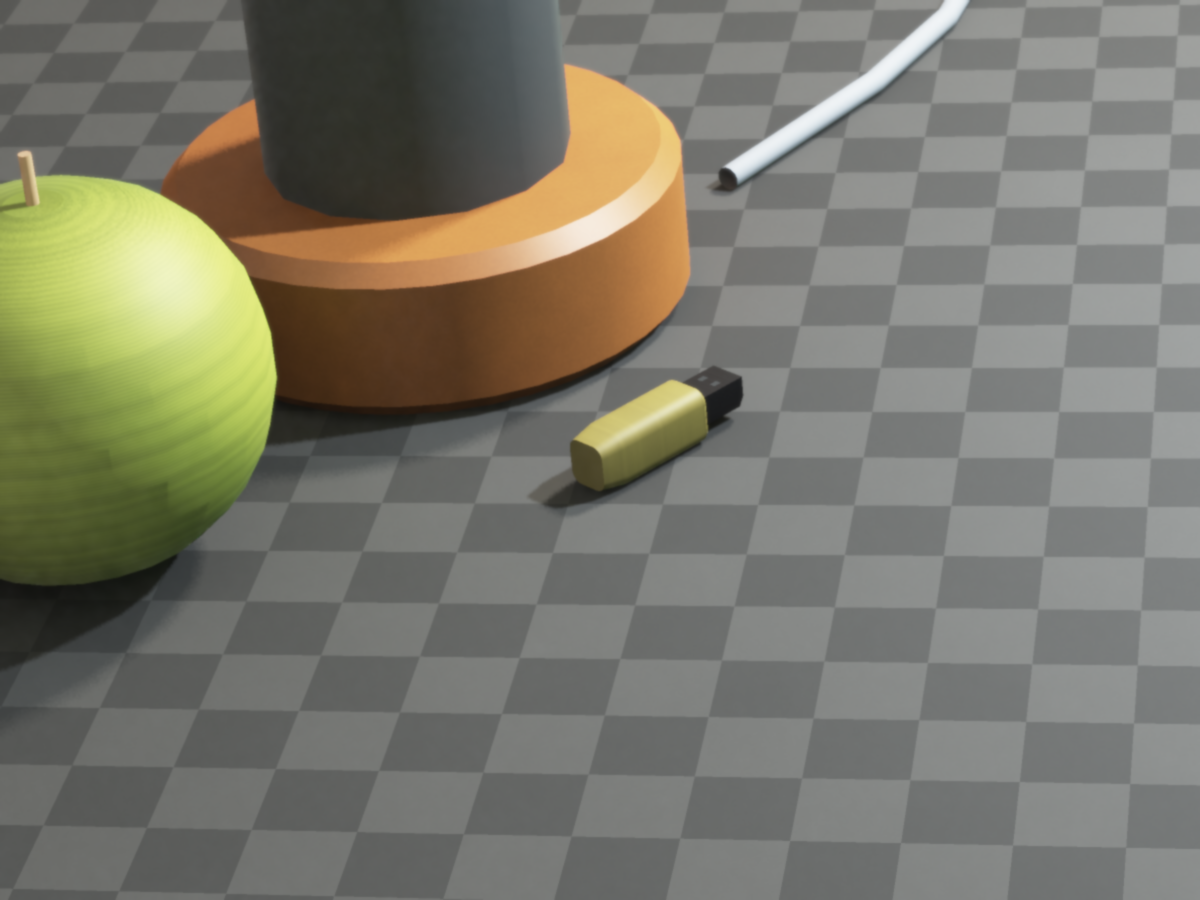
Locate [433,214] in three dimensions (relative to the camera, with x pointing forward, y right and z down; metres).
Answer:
(0.803, -0.034, -0.048)

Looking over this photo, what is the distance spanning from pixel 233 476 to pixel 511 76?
11.4 cm

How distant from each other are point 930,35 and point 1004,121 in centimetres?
4.6

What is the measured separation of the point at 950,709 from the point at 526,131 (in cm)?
17.8

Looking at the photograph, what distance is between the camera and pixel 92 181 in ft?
2.431

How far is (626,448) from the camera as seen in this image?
764 millimetres

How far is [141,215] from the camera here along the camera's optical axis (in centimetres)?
73.0

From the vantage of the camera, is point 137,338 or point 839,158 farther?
point 839,158

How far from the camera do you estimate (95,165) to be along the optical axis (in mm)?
925

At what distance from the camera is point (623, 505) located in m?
0.763

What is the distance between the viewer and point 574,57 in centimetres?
95.8

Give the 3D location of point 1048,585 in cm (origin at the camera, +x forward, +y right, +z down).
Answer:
(72.4, 8.3, 2.5)

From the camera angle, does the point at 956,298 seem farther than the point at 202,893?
Yes

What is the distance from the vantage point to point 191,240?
2.404ft

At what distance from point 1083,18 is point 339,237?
0.239 metres

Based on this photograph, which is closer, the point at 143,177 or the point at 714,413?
the point at 714,413

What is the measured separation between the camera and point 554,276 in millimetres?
793
